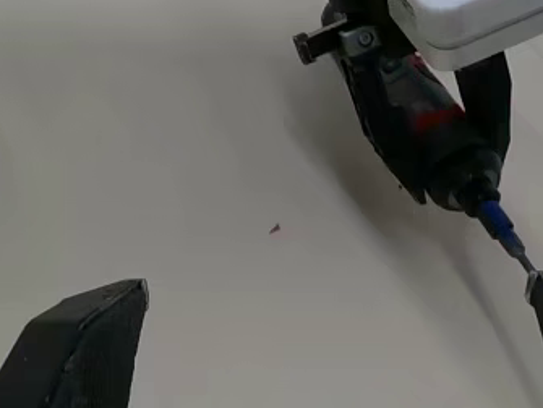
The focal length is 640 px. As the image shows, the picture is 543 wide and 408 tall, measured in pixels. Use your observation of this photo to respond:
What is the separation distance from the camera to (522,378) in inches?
10.42

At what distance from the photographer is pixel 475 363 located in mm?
265

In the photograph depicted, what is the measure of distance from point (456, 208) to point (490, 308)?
0.050 metres

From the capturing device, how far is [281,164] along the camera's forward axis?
12.10 inches

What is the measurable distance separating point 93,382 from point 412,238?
23.8 centimetres

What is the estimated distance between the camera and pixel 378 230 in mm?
295

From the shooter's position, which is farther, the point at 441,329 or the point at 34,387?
the point at 441,329

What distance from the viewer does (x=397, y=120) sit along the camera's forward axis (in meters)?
0.271

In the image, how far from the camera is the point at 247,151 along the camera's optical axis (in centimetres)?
30.8

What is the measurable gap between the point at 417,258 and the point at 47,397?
0.800ft

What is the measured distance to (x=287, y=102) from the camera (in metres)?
0.331

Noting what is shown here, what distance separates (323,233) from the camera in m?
0.288

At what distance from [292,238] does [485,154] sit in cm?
9.0

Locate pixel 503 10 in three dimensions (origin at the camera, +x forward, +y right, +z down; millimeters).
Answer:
(188, 68, -57)

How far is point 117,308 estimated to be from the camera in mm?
85

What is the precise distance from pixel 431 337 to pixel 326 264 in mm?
55

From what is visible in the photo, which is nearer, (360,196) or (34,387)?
(34,387)

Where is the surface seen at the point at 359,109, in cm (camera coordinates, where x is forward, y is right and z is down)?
(28.0, 3.8, -4.2)

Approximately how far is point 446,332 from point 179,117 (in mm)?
161

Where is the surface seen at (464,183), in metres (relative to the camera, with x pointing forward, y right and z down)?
(0.265, 0.081, -0.009)
